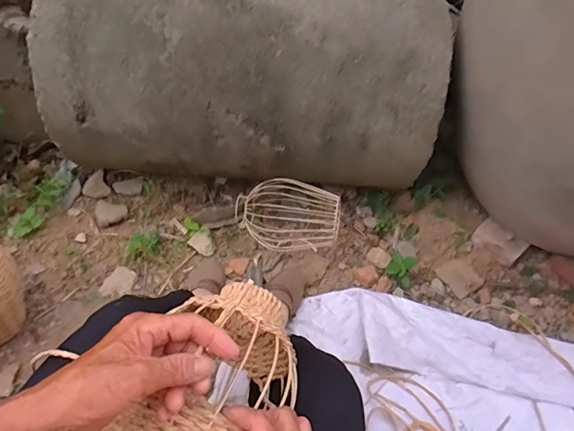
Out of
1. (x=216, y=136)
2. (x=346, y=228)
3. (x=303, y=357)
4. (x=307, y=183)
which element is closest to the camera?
(x=303, y=357)

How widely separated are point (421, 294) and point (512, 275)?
0.861 ft

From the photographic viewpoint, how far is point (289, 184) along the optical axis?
1.054 meters

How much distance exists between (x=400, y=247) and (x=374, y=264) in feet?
0.385

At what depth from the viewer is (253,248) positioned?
1103 mm

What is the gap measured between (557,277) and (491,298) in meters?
0.219

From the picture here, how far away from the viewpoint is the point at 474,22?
85.9cm

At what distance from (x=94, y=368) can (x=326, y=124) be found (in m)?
0.733

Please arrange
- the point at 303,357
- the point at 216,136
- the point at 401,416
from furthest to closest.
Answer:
the point at 216,136, the point at 401,416, the point at 303,357

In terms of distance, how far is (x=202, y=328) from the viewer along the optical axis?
1.063ft

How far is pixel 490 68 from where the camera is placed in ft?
2.647

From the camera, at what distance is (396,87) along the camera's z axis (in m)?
0.881

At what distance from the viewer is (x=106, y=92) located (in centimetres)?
88.0

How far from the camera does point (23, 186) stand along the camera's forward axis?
1144 millimetres

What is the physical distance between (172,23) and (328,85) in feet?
1.134

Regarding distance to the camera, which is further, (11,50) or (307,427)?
(11,50)

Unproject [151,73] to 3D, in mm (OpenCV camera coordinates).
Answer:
(-280, -294, 867)

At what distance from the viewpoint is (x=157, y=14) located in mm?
852

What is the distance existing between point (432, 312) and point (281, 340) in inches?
25.48

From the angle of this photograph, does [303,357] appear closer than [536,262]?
Yes

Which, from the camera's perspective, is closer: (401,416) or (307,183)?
(401,416)

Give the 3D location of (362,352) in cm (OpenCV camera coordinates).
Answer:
(16.4, 29.8, 91.0)

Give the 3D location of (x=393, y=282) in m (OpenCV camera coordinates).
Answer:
(0.262, 0.166, 1.034)
